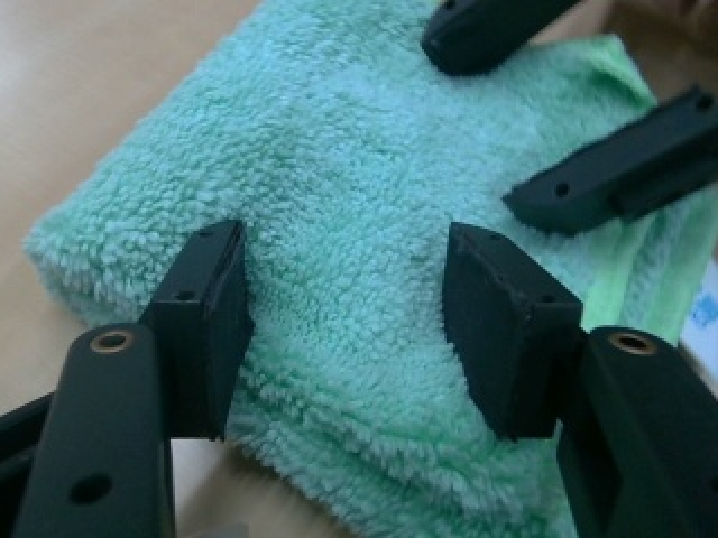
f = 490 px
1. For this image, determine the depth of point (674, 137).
90 mm
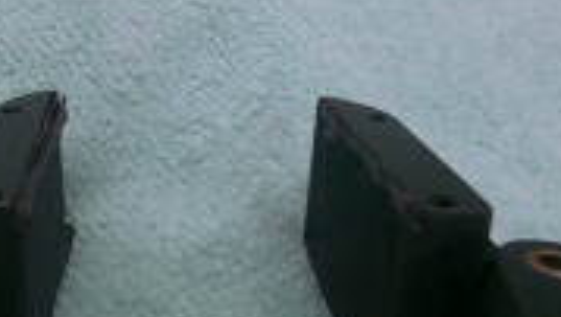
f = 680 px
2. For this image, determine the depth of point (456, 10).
150 mm
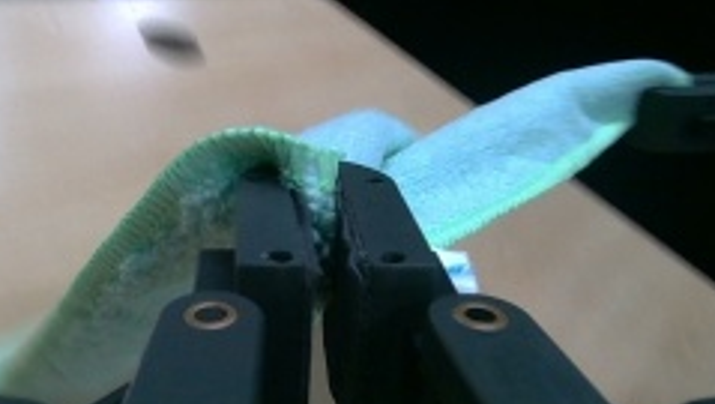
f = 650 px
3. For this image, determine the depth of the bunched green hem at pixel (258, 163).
115 mm
